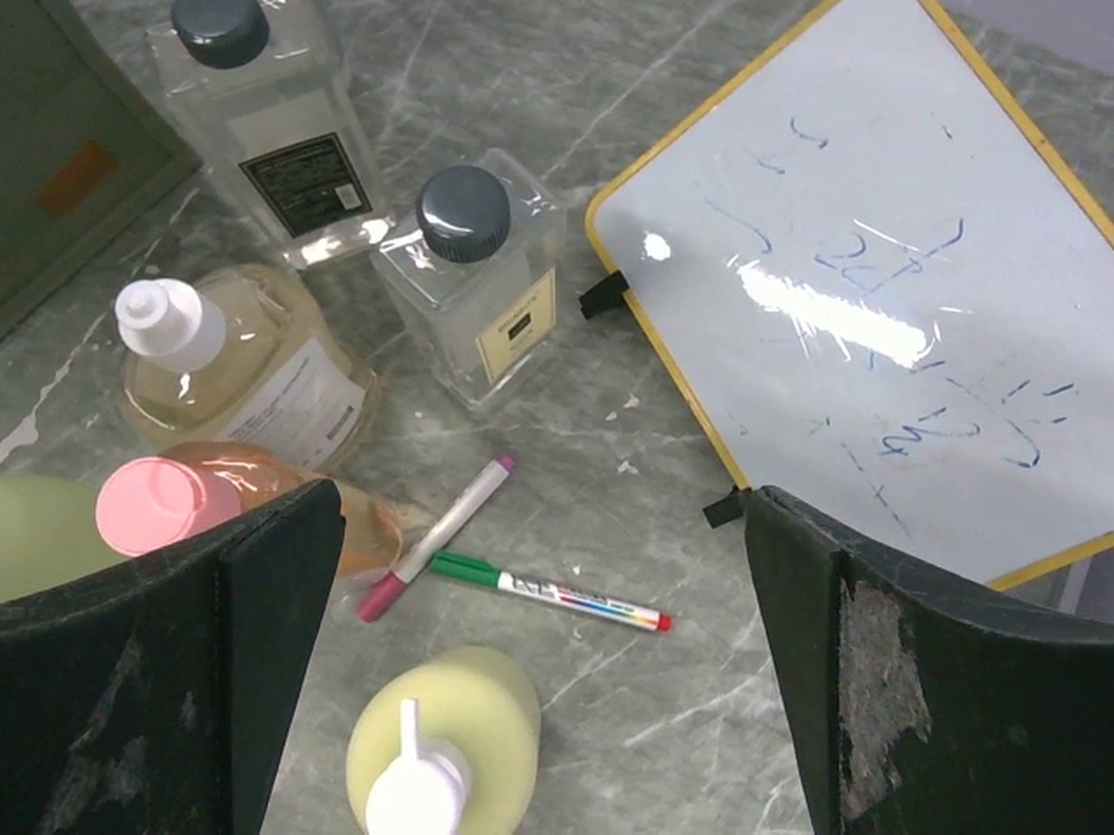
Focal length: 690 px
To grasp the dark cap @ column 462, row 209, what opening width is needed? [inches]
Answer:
1.3 inches or so.
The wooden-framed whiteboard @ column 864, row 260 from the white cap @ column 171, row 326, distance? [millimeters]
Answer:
I'd say 317 millimeters.
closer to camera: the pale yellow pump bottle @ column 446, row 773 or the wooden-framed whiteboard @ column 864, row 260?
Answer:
The nearer one is the pale yellow pump bottle.
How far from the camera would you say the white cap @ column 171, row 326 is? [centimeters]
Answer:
Estimated at 23.8 centimeters.
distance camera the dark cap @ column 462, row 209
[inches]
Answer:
10.1 inches.
